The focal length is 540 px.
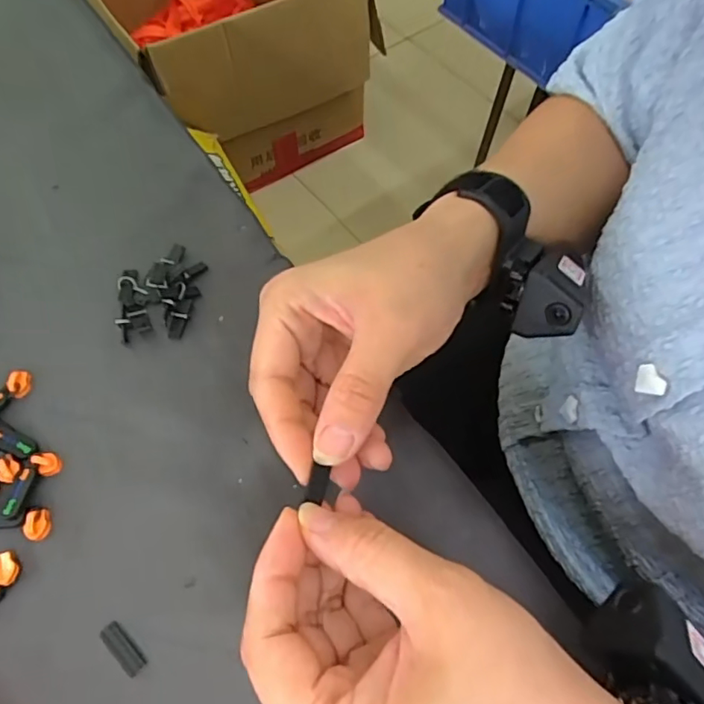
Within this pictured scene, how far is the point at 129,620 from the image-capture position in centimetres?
24.3

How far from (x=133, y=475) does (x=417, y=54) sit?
1637mm

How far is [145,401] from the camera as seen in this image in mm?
295

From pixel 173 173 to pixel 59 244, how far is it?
0.290 ft

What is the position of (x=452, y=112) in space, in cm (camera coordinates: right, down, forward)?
(26.8, -64.0, 143.3)

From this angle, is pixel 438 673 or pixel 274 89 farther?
pixel 274 89

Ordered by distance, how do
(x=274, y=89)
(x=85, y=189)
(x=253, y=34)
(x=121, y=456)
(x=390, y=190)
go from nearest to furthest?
(x=121, y=456), (x=85, y=189), (x=253, y=34), (x=274, y=89), (x=390, y=190)

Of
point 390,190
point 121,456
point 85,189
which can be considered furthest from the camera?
point 390,190

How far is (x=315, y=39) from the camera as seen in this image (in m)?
1.09

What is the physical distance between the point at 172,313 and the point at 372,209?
110.8cm

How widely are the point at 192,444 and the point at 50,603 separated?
9.3 centimetres

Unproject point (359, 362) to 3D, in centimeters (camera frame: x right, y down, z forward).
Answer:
(0.3, 0.4, 20.5)

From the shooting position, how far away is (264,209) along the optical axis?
1.27 meters

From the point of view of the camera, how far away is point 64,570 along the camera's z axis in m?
0.25

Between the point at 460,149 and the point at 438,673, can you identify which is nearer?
the point at 438,673

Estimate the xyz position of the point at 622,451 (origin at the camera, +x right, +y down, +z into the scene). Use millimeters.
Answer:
(148, 54, 294)

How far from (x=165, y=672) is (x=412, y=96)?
4.915 feet

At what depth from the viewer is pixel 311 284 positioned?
228mm

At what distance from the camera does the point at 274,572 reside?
0.18 meters

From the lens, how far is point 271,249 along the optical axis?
1.095ft

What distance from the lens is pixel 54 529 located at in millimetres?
260

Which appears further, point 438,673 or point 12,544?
point 12,544

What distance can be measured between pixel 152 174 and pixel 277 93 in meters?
0.86
